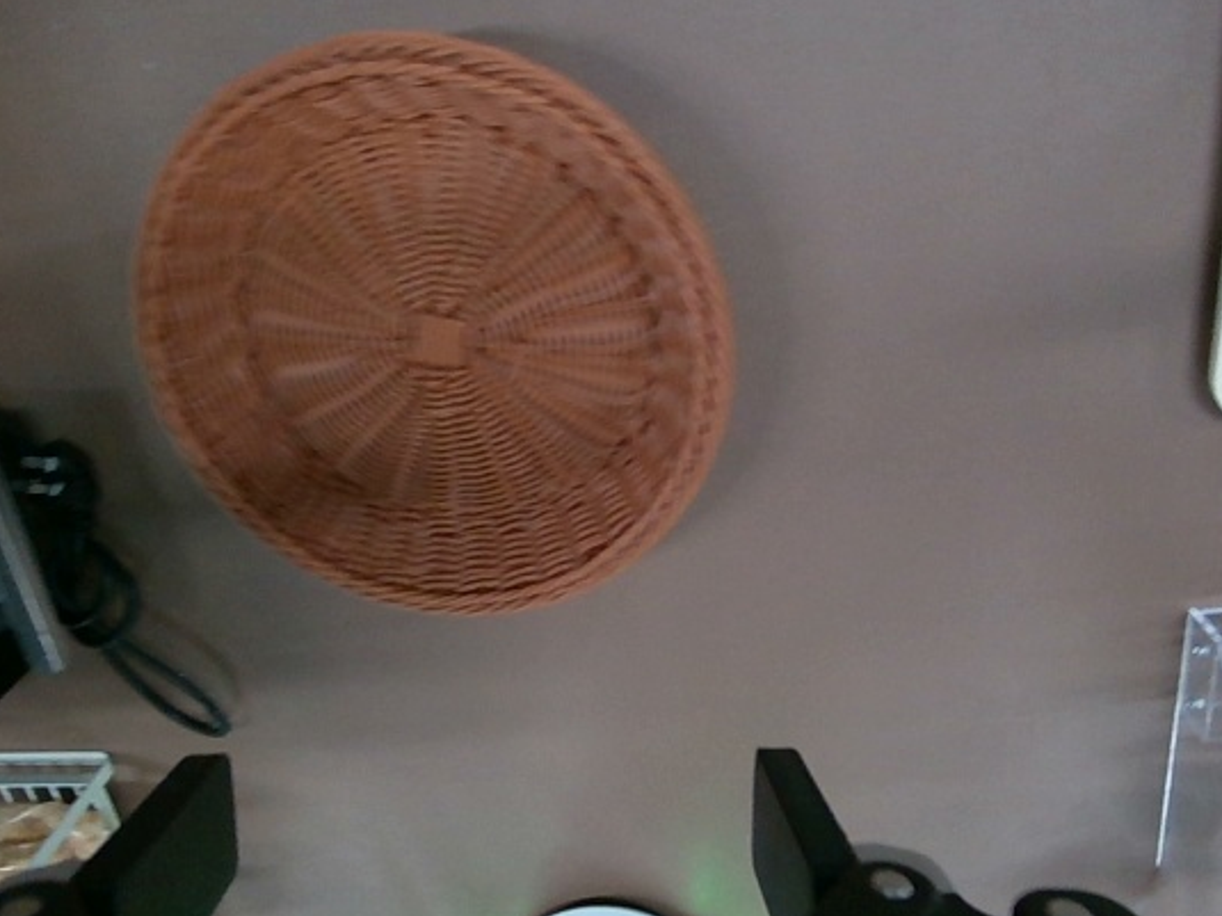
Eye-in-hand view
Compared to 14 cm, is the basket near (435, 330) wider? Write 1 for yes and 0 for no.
1
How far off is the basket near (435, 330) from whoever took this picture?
46.1 cm
